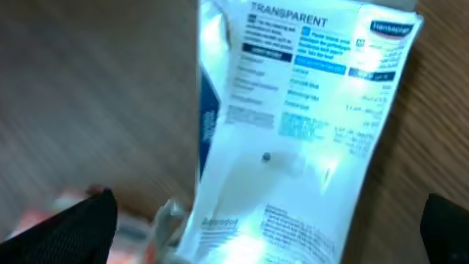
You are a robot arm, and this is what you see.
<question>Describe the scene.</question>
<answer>A shiny, mostly white packet with printed text and blue markings lies on a brown wooden-looking surface. Another blurry item with white and reddish colours is at the lower left. Dark gripper tips show at the lower left and right edges.</answer>
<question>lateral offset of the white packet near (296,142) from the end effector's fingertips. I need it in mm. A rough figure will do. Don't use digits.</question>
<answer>Ten millimetres to the right</answer>
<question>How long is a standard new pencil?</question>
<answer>A standard new pencil is about 19 centimetres long.</answer>
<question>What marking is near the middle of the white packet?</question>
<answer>There is a small dark round spot near the middle of it.</answer>
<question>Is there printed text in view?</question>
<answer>Yes, on the packet.</answer>
